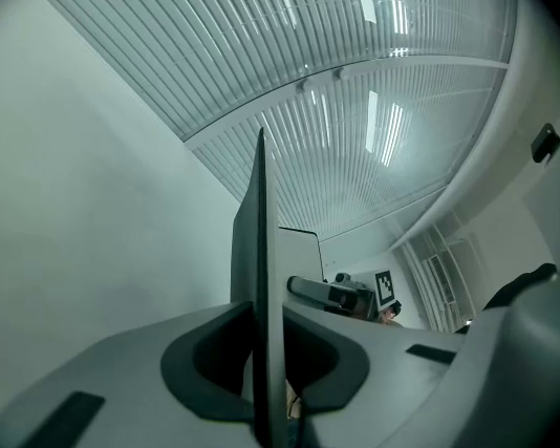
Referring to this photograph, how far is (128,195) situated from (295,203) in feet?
2.341

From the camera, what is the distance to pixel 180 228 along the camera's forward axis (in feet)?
0.815

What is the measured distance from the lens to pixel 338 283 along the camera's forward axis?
27.1 cm

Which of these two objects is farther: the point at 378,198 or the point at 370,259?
the point at 370,259

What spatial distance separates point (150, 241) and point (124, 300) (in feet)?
0.290

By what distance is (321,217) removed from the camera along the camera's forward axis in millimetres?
1075

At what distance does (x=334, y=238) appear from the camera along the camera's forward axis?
159.6cm

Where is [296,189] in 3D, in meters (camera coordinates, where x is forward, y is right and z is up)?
(0.716, 0.075, 0.158)

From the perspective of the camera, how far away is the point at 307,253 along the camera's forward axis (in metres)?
0.256

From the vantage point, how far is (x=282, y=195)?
0.722 meters

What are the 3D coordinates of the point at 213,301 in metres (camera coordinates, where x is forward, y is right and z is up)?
(0.261, -0.122, -0.146)

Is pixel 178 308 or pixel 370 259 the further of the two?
pixel 370 259

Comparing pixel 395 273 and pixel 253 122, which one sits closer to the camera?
pixel 253 122

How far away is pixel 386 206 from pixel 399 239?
231.4 centimetres

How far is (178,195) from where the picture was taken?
0.886 feet

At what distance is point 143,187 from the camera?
0.619ft

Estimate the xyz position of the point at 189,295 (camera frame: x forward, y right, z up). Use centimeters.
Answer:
(21.3, -14.2, -11.4)

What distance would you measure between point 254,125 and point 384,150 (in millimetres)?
635

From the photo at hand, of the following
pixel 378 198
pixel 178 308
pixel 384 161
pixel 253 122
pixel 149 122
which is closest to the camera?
pixel 178 308

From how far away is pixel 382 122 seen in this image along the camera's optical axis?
517 mm

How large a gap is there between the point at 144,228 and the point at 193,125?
295 millimetres

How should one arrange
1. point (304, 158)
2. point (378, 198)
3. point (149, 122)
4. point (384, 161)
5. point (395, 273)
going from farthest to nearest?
point (395, 273)
point (378, 198)
point (384, 161)
point (304, 158)
point (149, 122)

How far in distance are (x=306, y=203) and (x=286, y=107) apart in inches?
20.84
